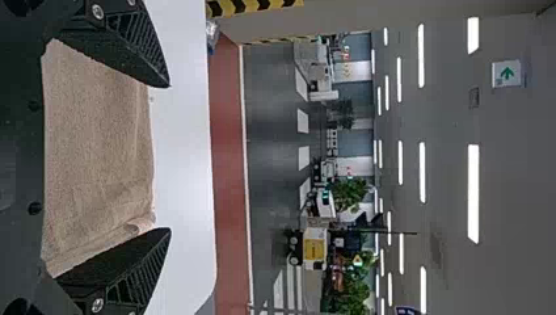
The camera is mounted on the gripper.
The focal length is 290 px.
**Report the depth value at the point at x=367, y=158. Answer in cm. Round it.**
~1055cm

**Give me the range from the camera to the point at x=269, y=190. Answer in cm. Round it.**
~425cm

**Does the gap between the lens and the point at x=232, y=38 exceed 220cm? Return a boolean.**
true

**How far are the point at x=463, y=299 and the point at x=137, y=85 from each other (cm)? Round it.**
~518cm

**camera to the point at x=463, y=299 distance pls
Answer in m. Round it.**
~4.11m

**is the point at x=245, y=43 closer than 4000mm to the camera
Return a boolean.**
true

